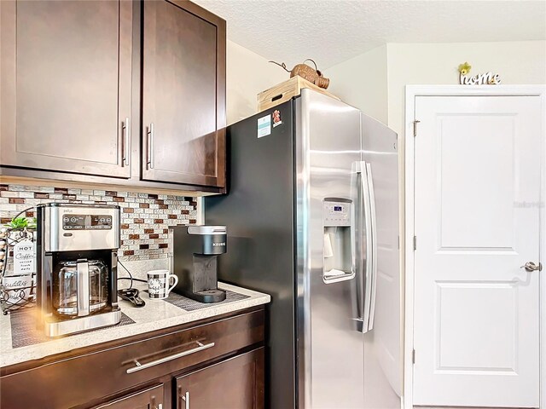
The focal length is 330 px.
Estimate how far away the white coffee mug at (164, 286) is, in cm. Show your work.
Edge pixels: (146, 282), (178, 282)
Real size ≈ 14.0 cm
Apparent size = 178 − 146 = 32 px
Depth = focal length × real size / apparent size = 330 × 14.0 / 32 = 144.4 cm
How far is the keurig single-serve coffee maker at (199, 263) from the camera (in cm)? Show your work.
Edge pixels: (200, 225), (200, 302)
Real size ≈ 34.8 cm
Apparent size = 302 − 225 = 77 px
Depth = focal length × real size / apparent size = 330 × 34.8 / 77 = 149.1 cm
